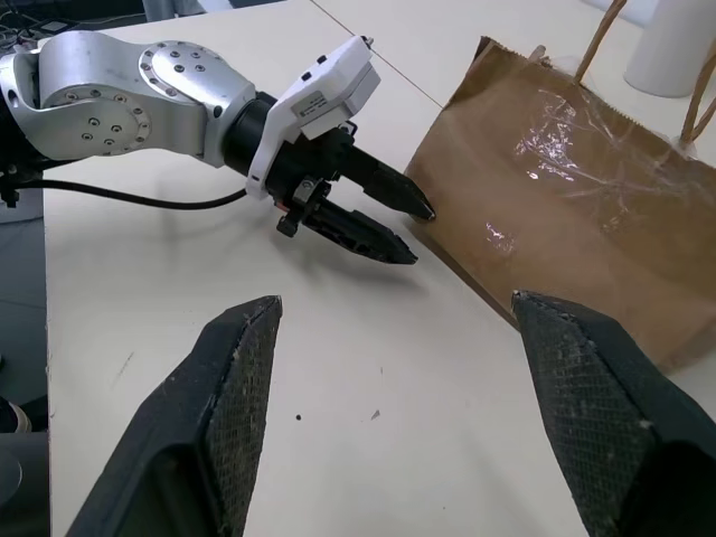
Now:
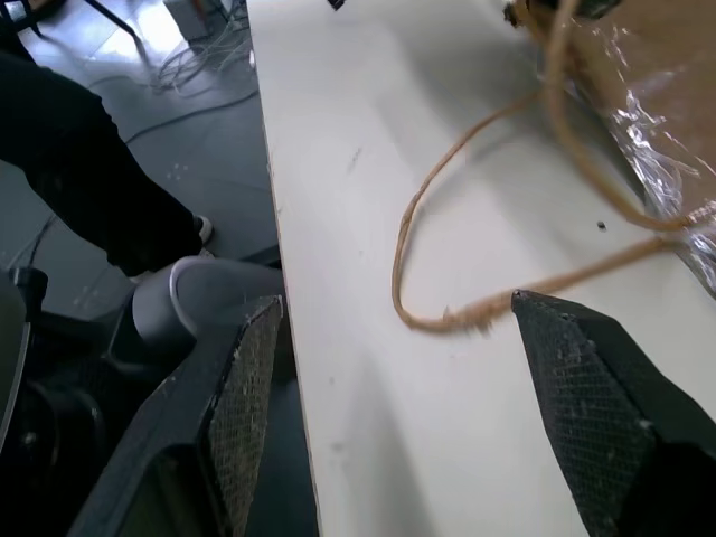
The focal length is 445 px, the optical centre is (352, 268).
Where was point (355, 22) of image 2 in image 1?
[148, 237]
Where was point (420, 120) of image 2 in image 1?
[194, 331]
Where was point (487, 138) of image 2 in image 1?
hidden
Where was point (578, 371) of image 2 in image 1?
on the gripper
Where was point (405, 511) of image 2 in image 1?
out of view
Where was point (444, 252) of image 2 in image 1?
hidden
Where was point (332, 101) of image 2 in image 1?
[124, 309]
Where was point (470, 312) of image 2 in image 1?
hidden
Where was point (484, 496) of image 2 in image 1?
out of view
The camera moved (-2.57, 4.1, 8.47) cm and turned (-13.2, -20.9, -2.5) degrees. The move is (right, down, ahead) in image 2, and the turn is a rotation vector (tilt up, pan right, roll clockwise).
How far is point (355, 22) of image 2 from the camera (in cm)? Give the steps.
Match in image 1: (148, 237)
Lens distortion: small
With the camera's turn undone = (148, 237) rotated by (13.2, 20.9, 2.5) degrees = (323, 132)
Disparity in y = 132 - 22 = 110 px
Pixels from centre = 132 - 268 = -136 px
Depth = (focal length * move down - pixels from centre * move ahead) / disparity = (445 * 4.1 - (-136) * 8.47) / 110 = (1824.5 - (-1151.92)) / 110 = 2976.42 / 110 = 27.1 cm
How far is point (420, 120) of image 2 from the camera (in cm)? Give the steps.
Match in image 1: (194, 331)
Lens distortion: small
With the camera's turn undone = (194, 331) rotated by (13.2, 20.9, 2.5) degrees = (363, 223)
Disparity in y = 223 - 120 = 103 px
Pixels from centre = 223 - 268 = -45 px
Depth = (focal length * move down - pixels from centre * move ahead) / disparity = (445 * 4.1 - (-45) * 8.47) / 103 = (1824.5 - (-381.15)) / 103 = 2205.65 / 103 = 21.4 cm
